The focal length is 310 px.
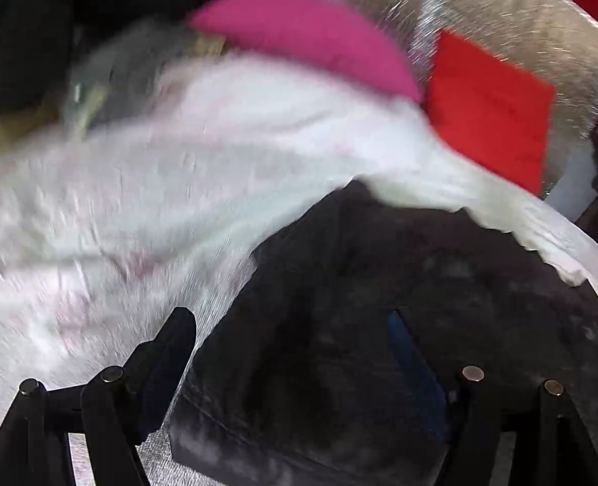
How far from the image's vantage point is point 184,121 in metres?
0.435

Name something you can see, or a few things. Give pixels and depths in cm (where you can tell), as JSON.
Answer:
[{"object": "silver foil mat", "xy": [493, 0]}, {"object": "red folded cloth", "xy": [488, 111], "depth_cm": 63.1}, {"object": "pink folded cloth", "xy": [306, 30], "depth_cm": 39.4}, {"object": "dark garment", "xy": [341, 354], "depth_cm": 18.1}, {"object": "white sheet", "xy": [90, 212], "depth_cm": 27.0}]

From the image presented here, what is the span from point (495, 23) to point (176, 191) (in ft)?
3.065

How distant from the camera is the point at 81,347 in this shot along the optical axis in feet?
0.586

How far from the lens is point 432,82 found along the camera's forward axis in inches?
26.15

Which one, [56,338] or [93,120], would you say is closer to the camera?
[56,338]

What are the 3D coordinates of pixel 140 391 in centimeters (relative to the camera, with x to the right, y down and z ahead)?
(-4.1, 3.9, 6.6)

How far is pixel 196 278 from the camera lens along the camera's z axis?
9.67 inches

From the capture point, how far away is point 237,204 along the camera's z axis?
1.058 feet

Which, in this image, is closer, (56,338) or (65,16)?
(56,338)

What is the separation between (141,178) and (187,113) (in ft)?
0.620

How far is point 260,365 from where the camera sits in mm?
161

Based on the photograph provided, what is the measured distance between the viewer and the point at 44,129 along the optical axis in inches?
13.05

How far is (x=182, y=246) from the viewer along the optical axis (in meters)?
0.266

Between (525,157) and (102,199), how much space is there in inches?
35.27

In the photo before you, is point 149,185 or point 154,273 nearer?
point 154,273

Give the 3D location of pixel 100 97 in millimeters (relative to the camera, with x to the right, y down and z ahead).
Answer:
(-286, -207, 342)

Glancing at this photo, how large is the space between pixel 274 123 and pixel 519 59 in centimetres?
79.7
